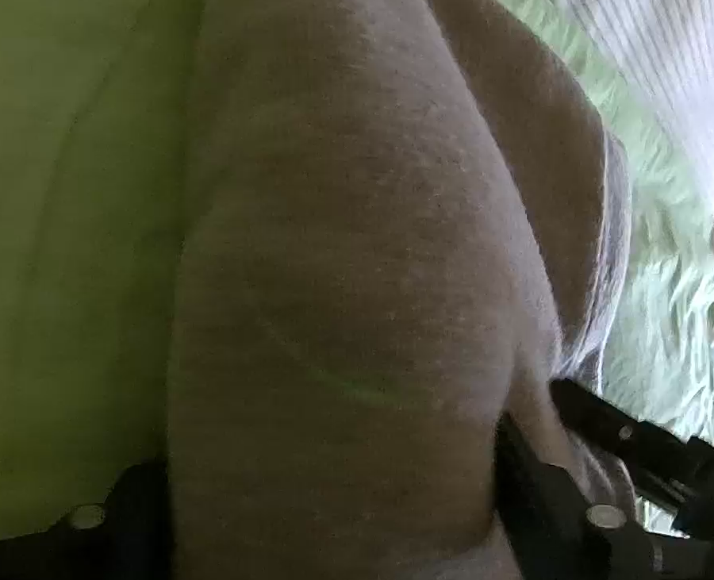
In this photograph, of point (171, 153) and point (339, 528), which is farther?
point (171, 153)

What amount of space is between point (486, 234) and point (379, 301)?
0.033 metres

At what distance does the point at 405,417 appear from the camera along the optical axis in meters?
0.085

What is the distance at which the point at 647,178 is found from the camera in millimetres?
403

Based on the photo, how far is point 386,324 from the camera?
86 mm

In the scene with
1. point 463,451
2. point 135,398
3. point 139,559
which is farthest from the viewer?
point 135,398

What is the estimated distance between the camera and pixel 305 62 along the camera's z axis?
9.5cm

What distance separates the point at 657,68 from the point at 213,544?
17.26 inches

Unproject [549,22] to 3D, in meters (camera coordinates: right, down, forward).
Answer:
(0.126, -0.173, 0.267)

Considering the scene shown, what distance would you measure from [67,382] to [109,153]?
0.059 meters

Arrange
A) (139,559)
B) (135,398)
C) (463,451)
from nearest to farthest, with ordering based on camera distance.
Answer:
1. (139,559)
2. (463,451)
3. (135,398)

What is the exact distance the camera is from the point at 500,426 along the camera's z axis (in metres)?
0.101

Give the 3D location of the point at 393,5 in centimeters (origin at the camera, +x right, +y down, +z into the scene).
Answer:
(1.0, -7.5, 11.3)

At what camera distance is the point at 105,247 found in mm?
111

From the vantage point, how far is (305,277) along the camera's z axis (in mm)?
86

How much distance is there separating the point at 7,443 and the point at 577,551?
0.387 ft

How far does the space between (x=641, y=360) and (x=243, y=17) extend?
33.9 centimetres

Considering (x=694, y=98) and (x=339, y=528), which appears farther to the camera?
(x=694, y=98)

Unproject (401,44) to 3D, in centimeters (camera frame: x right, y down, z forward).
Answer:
(1.1, -5.9, 10.7)

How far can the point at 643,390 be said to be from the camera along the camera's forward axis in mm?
310

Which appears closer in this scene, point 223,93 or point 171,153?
point 223,93

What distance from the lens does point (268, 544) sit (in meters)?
0.077
